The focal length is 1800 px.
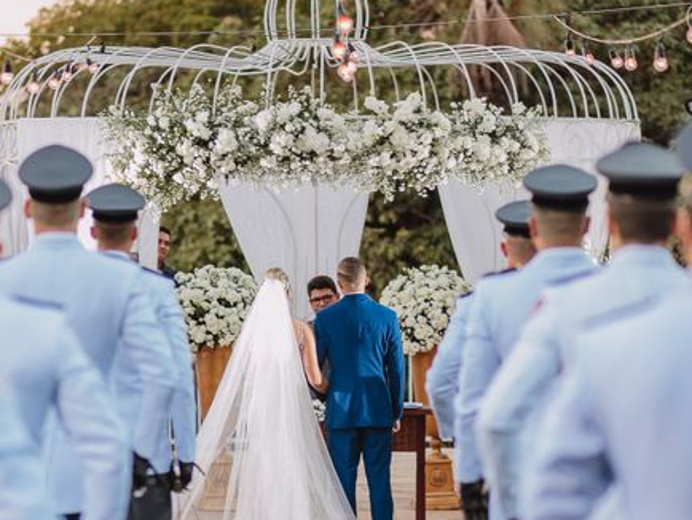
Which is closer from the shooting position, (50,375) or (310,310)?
(50,375)

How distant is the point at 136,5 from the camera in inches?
1351

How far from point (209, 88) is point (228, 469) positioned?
17988 mm

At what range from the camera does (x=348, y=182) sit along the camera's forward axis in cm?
1158

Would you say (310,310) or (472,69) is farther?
(472,69)

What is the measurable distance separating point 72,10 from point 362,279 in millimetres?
25063

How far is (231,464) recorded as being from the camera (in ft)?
38.5

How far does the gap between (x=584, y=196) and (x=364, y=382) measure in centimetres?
532

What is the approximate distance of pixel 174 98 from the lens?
36.8ft

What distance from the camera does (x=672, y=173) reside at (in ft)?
14.4

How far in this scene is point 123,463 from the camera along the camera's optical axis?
449 centimetres

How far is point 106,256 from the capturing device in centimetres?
614

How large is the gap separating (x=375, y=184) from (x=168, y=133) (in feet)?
4.62

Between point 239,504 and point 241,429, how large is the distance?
521mm

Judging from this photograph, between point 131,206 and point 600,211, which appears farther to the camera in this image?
point 600,211

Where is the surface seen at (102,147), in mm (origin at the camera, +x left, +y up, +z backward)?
(1693, 783, -12513)

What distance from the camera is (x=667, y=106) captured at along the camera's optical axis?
93.2 feet

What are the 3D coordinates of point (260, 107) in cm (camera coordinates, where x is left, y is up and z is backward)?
(54, 97, -1142)

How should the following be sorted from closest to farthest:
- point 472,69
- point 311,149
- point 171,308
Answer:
point 171,308 → point 311,149 → point 472,69

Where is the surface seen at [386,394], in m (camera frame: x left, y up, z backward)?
(-0.25, -0.82, -10.96)

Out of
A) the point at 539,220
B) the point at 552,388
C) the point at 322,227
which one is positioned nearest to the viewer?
the point at 552,388

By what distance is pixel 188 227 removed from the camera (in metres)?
30.3

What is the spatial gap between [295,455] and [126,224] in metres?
4.00
